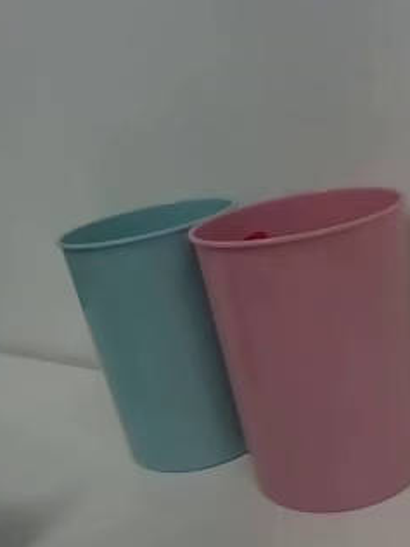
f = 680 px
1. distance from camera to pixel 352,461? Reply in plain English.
From where the picture was taken, pixel 352,461 is about 0.491 m away.
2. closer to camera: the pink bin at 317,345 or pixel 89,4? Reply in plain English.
Comparing how far the pink bin at 317,345 and pixel 89,4 are from the camera, the nearer is the pink bin at 317,345.
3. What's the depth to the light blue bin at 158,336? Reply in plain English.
In camera coordinates, the light blue bin at 158,336 has a depth of 0.578 m.
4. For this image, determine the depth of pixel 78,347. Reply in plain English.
The z-distance from the camera to pixel 78,347 is 0.943 m.
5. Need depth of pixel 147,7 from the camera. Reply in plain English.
The camera is separated from pixel 147,7 by 0.674 m.
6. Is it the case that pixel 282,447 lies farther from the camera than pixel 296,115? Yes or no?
No.
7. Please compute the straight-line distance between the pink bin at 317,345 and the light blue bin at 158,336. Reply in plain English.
Between the pink bin at 317,345 and the light blue bin at 158,336, the distance is 0.163 m.
